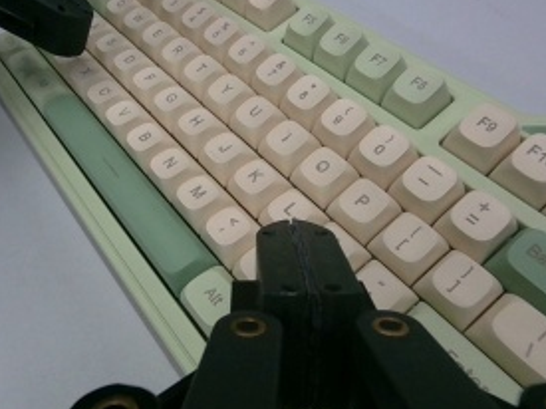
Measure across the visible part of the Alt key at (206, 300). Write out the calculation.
Actual size ~ 1.5 cm
Endpoints: (193, 314), (228, 279)
Apparent size = sqrt((228 - 193)**2 + (314 - 279)**2) = 49 px
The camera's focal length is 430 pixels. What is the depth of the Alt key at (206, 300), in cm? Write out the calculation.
Distance from the camera = focal length * actual size / apparent size = 430 * 1.5 / 49 = 13.2 cm
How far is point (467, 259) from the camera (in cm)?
12.3
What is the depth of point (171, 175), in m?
0.159
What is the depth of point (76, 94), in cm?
20.3
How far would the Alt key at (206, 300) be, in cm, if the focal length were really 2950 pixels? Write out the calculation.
Distance from the camera = focal length * actual size / apparent size = 2950 * 1.5 / 49 = 90.3 cm
